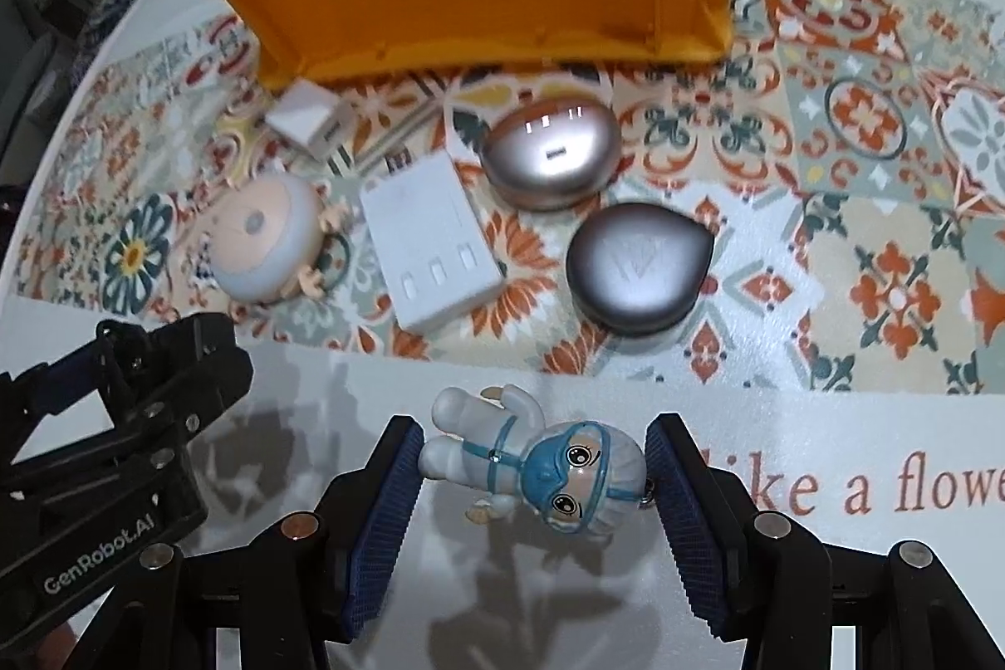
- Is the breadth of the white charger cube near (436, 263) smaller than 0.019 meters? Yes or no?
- no
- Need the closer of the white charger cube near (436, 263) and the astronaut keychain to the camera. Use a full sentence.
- Between the white charger cube near (436, 263) and the astronaut keychain, the one closer to the camera is the astronaut keychain.
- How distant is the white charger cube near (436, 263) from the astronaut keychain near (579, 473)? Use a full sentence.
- The real-world distance between the astronaut keychain near (579, 473) and the white charger cube near (436, 263) is approximately 0.141 meters.
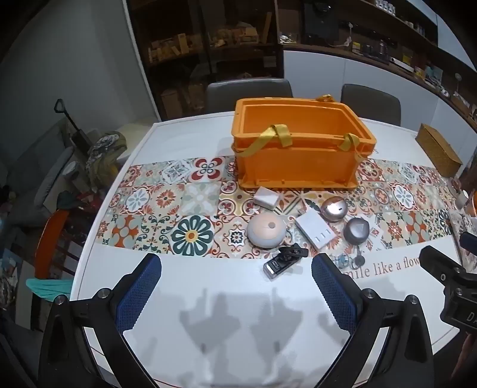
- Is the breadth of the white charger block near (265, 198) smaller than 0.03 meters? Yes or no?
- no
